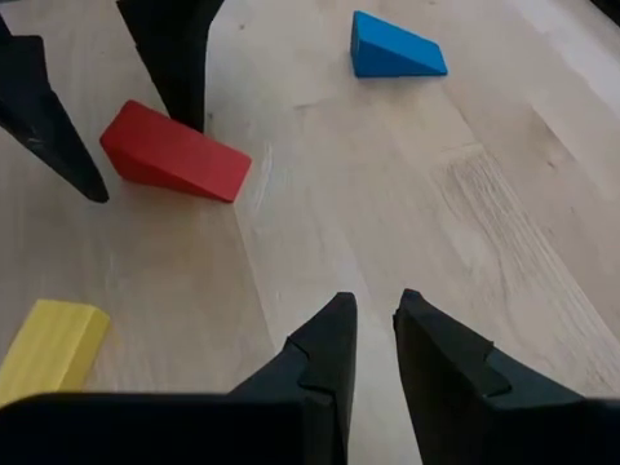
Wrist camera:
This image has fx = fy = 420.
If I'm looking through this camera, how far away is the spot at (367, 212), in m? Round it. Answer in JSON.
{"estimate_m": 0.21}
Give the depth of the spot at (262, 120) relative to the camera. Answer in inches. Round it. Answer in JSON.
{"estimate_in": 9}
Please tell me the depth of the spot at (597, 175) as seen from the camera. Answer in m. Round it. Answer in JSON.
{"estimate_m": 0.22}
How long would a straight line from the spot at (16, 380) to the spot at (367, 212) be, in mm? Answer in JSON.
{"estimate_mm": 155}
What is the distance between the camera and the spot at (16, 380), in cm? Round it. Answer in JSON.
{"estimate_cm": 15}
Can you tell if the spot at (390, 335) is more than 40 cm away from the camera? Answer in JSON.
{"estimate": false}
